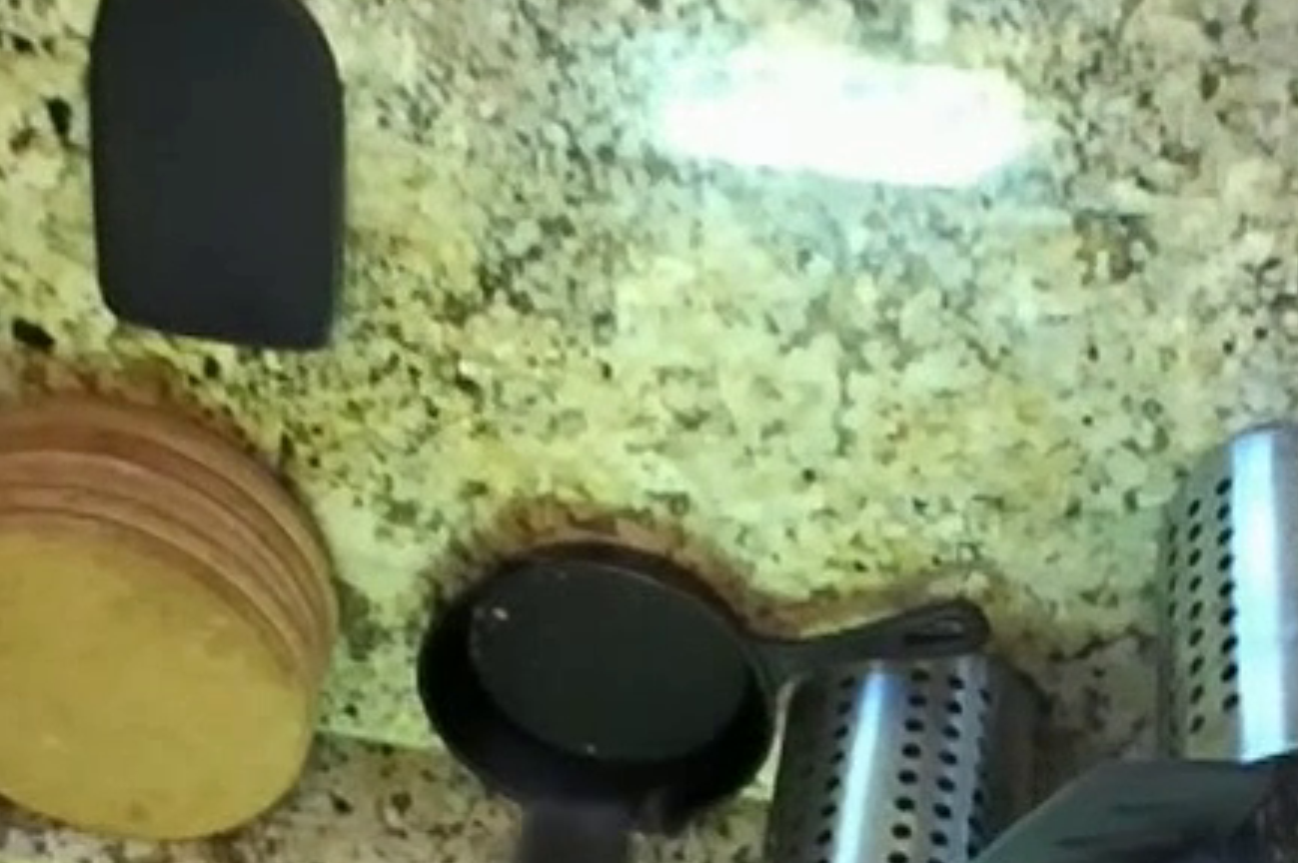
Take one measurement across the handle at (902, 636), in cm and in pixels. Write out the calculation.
Actual size ≈ 10.2 cm
Edges: (757, 663), (987, 621)
Apparent size = √((987 - 757)² + (663 - 621)²) = 234 px
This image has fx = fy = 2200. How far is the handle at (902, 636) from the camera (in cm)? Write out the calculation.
Distance = focal length · actual size / apparent size = 2200 · 10.2 / 234 = 95.9 cm
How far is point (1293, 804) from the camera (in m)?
0.764
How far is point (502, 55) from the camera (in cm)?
78.2
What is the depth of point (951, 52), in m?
0.764
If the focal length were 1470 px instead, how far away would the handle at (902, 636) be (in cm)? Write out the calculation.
Distance = focal length · actual size / apparent size = 1470 · 10.2 / 234 = 64.1 cm
